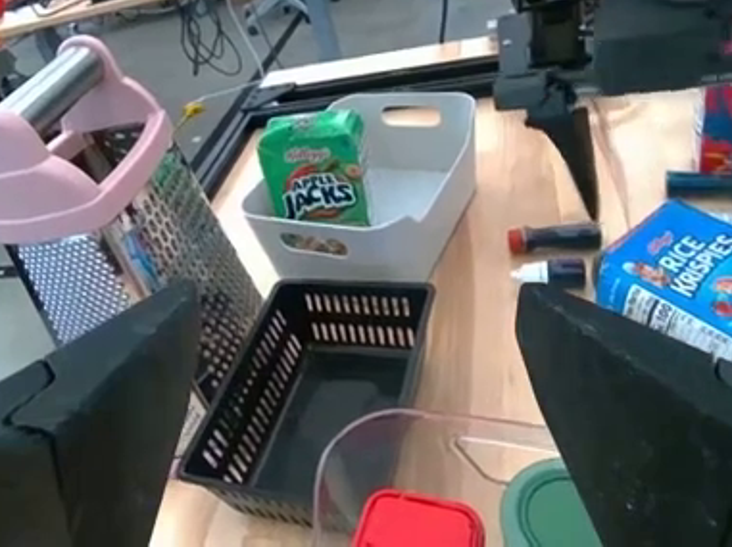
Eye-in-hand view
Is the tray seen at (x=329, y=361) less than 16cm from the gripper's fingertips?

no

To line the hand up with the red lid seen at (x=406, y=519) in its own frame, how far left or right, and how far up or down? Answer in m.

right: 0.03m, down: 0.14m

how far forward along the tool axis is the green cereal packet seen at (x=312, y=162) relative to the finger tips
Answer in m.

around 0.35m

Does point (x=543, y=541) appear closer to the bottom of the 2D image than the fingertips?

yes

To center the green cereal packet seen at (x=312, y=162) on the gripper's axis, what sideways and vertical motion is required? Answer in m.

left: 0.01m, down: 0.07m

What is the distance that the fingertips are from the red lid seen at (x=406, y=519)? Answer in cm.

around 17cm

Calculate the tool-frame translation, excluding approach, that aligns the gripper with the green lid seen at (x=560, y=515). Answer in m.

right: 0.07m, down: 0.11m

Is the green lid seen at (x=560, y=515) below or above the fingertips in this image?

below

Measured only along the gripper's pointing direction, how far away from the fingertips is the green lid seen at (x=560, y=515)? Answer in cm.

around 6cm

